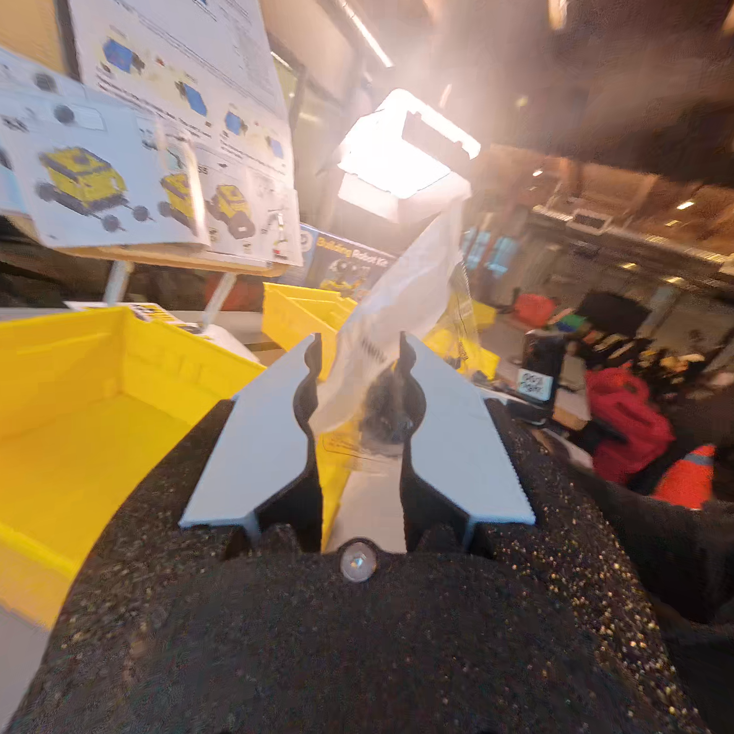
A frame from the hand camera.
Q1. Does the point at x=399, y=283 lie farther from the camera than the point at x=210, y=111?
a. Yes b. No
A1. b.

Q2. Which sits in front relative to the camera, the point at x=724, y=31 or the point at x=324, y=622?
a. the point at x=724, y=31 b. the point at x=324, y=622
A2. b.

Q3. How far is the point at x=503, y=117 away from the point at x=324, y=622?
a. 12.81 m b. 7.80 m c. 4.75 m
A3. c.

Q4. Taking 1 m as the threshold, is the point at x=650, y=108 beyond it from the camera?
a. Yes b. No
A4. a.

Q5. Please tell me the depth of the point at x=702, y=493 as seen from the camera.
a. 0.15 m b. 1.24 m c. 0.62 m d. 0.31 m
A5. b.

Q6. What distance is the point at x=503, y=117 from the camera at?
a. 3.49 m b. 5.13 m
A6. a.

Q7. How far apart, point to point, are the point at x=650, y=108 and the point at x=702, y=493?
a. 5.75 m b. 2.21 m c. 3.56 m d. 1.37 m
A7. c.

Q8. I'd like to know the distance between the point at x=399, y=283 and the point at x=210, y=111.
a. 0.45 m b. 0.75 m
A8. a.

